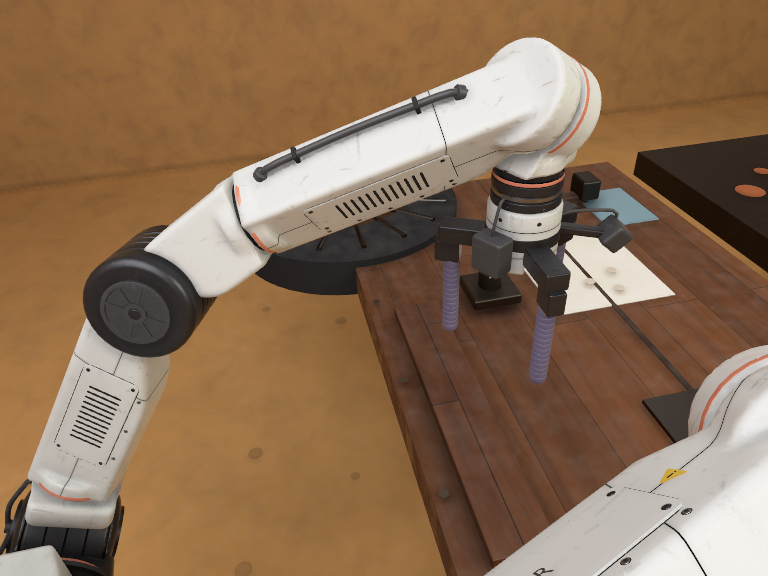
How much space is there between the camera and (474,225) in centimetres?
57.2

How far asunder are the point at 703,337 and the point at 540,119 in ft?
3.12

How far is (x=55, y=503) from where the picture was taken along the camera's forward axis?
646 mm

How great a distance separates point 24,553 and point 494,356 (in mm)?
837

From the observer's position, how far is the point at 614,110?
14.671ft

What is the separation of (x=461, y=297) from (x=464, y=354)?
0.722 ft

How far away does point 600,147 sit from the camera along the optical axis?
13.015 feet

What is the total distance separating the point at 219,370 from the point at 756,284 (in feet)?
5.99

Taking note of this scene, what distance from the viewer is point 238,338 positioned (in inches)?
98.41

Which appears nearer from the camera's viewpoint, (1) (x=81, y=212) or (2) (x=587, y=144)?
(1) (x=81, y=212)

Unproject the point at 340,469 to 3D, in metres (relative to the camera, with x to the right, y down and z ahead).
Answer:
(-0.141, 0.589, 1.929)

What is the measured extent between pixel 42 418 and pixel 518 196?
222.4 cm

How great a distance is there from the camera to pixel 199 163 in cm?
402.1

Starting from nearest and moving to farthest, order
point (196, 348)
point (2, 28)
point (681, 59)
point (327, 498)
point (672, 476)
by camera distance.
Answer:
point (672, 476), point (327, 498), point (196, 348), point (2, 28), point (681, 59)

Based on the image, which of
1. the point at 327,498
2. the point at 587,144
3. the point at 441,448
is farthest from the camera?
the point at 587,144

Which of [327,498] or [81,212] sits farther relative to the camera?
[81,212]

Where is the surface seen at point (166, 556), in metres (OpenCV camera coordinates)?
(-0.625, 0.772, 1.708)

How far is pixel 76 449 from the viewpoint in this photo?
62.9 centimetres

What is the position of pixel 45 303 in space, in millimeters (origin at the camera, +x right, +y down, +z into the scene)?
(-1580, 72, 2775)

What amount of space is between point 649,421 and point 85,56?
370.3 cm

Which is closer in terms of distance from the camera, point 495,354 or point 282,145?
point 495,354

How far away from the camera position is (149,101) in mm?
3734

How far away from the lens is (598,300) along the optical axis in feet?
4.31
